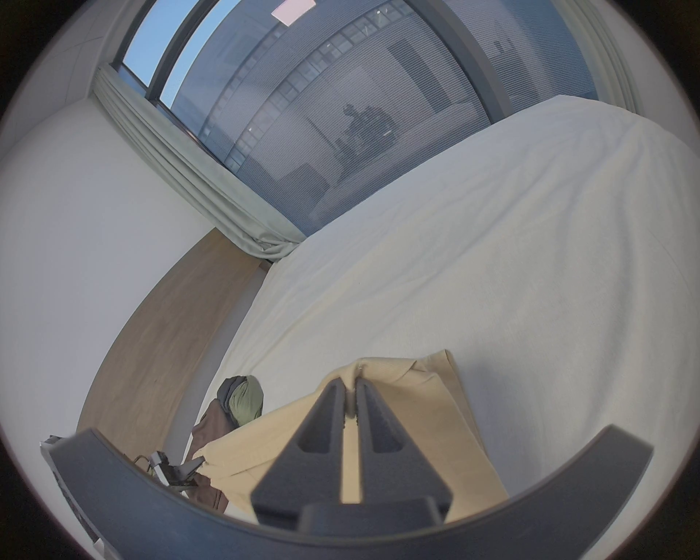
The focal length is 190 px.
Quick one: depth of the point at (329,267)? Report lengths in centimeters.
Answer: Estimated at 61.0 cm.
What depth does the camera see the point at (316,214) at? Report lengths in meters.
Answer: Close to 1.127 m.
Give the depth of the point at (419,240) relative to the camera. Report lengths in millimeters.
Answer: 388 mm.
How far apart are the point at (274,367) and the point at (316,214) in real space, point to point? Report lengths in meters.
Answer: It comes to 0.933 m.
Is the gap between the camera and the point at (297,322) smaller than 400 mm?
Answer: no
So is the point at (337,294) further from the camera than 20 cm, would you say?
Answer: yes
